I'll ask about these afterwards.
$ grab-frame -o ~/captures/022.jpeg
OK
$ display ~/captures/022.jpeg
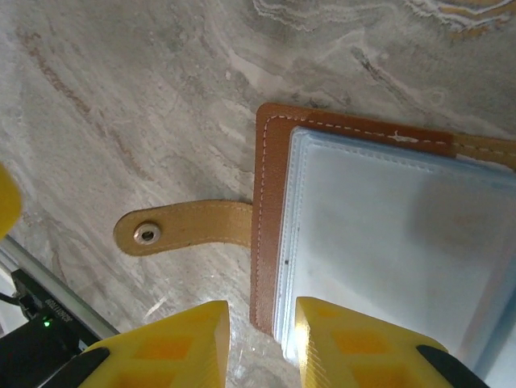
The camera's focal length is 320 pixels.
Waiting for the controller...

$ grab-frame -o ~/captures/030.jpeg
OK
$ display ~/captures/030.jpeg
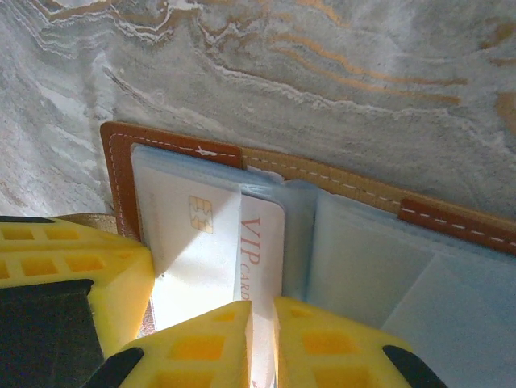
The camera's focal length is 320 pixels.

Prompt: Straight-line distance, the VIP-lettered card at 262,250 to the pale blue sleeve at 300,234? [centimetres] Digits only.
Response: 1.2

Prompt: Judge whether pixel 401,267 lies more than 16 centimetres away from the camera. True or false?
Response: false

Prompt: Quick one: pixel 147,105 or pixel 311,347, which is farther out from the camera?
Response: pixel 147,105

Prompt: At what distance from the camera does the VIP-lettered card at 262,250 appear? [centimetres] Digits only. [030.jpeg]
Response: 8.8

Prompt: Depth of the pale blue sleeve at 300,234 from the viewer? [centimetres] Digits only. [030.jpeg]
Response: 8.3

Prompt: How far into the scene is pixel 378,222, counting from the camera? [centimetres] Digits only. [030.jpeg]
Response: 7.4

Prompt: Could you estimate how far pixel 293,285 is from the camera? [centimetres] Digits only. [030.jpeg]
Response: 8.9

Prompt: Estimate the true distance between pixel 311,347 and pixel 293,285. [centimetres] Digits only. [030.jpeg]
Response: 2.1

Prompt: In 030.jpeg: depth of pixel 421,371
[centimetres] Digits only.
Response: 5.5

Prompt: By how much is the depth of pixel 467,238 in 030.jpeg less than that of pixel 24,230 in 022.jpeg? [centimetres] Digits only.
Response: 24.7

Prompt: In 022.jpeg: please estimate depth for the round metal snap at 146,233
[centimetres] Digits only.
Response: 11.9

